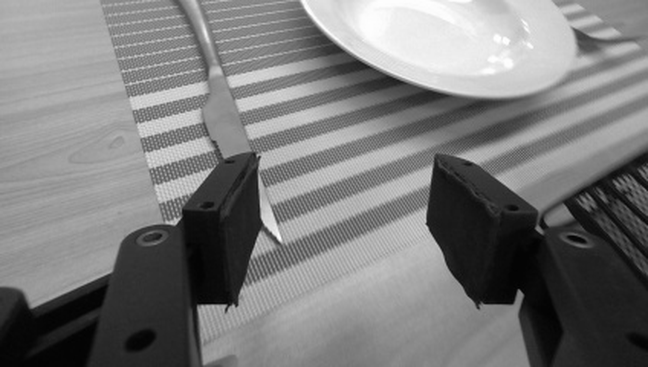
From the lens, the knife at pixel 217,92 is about 0.210 meters away.
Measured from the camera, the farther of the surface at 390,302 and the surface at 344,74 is the surface at 344,74.
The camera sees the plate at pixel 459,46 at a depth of 0.264 meters.
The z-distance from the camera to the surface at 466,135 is 0.221 meters.
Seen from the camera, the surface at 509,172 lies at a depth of 0.209 meters.
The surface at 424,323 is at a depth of 0.151 meters.
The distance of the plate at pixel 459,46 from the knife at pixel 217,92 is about 0.192 meters.
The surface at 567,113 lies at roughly 0.249 meters from the camera.
